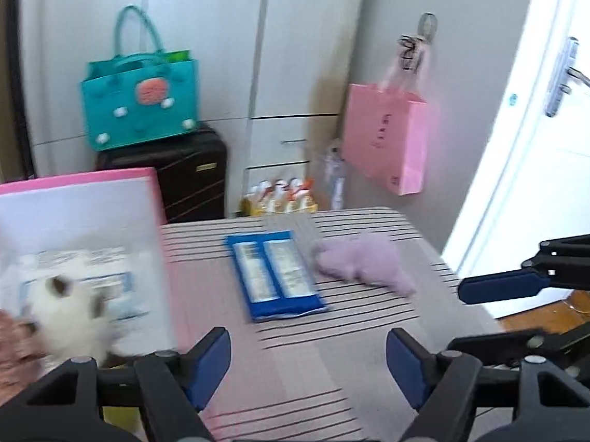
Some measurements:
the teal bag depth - 81.4 cm
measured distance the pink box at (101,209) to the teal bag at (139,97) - 58.0 cm
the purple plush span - 10.1 cm
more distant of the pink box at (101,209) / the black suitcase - the black suitcase
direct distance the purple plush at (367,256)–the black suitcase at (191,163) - 67.5 cm
